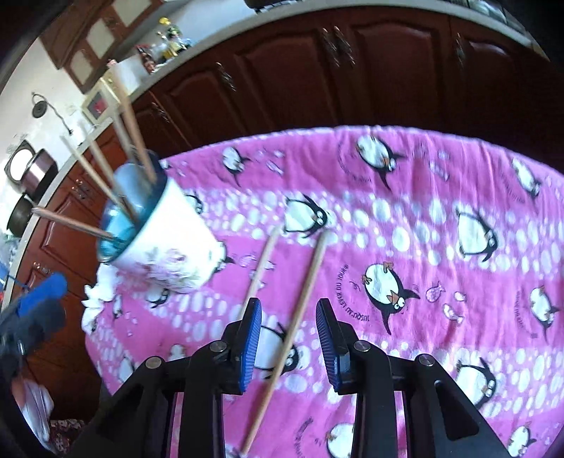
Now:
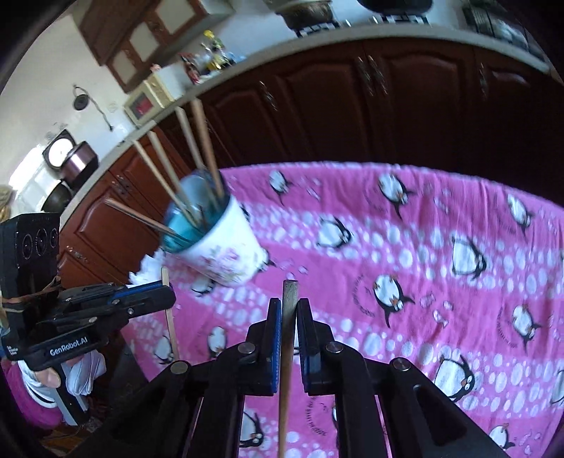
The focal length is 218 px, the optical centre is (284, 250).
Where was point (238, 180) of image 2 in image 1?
[188, 164]
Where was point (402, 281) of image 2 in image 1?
[399, 269]
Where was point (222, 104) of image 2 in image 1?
[178, 91]
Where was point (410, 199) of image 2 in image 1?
[399, 165]
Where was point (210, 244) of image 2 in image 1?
[146, 245]
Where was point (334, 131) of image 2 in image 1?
[299, 108]
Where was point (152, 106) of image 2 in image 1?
[109, 103]
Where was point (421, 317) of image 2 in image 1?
[430, 314]
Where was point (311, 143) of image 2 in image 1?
[274, 122]
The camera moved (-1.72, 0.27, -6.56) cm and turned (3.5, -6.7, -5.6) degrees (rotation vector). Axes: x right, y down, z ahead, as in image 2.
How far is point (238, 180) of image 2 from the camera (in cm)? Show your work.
Same point in image 1: (188, 164)
Lens distortion: too large to triangulate
Estimated depth ≈ 42.1 cm
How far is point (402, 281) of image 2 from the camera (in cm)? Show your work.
Same point in image 1: (399, 269)
Lens distortion: too large to triangulate
Estimated depth ≈ 22.7 cm
